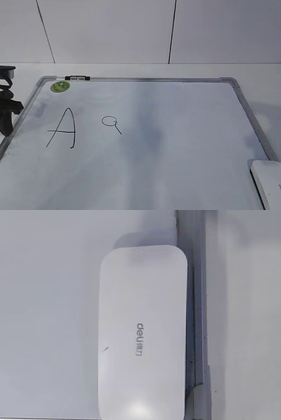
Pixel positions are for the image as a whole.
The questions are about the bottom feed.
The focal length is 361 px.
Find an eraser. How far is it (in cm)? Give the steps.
Pixel: (144, 338)
Opposite edges: (98, 337), (185, 339)
Apparent size = √((185 - 98)² + (339 - 337)²) = 87 px
Real size ≈ 6.8 cm
Depth = focal length · real size / apparent size = 361 · 6.8 / 87 = 28.2 cm
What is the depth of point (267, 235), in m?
0.289
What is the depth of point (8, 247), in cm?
33.7
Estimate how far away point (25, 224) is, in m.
0.331
